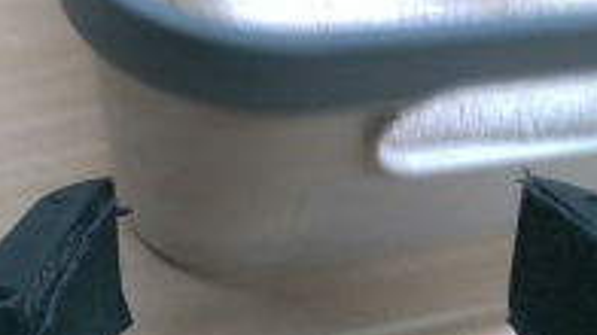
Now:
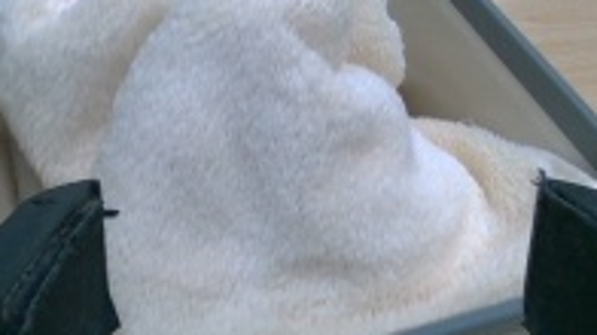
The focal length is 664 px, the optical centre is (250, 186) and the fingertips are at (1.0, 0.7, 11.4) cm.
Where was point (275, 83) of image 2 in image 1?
out of view
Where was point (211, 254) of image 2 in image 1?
out of view
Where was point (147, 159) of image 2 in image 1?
out of view
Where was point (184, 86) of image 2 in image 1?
out of view
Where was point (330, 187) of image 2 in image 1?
out of view
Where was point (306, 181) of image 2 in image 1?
out of view
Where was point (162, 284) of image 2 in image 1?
out of view
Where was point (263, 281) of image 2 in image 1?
[400, 2]
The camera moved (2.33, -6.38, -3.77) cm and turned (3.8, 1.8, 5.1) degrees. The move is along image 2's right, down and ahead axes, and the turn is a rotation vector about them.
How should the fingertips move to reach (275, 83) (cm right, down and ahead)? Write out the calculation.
Match in image 1: out of view, so can't triangulate
Depth: about 18.9 cm
Right of the camera = (x - centre x) * depth / focal length = (275 - 250) * 18.9 / 664 = 0.7 cm
Down from the camera = (y - centre y) * depth / focal length = (83 - 186) * 18.9 / 664 = -2.9 cm
Offset = (right, down, depth) - fingertips = (0.7, -2.9, 18.9) - (1.0, 0.7, 11.4) = (-0.3, -3.6, 7.5) cm
Between the fingers? no
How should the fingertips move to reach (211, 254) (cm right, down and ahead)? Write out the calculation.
Match in image 1: out of view, so can't triangulate
Depth: about 19.6 cm
Right of the camera = (x - centre x) * depth / focal length = (211 - 250) * 19.6 / 664 = -1.2 cm
Down from the camera = (y - centre y) * depth / focal length = (254 - 186) * 19.6 / 664 = 2.0 cm
Offset = (right, down, depth) - fingertips = (-1.2, 2.0, 19.6) - (1.0, 0.7, 11.4) = (-2.2, 1.3, 8.2) cm
Between the fingers? no
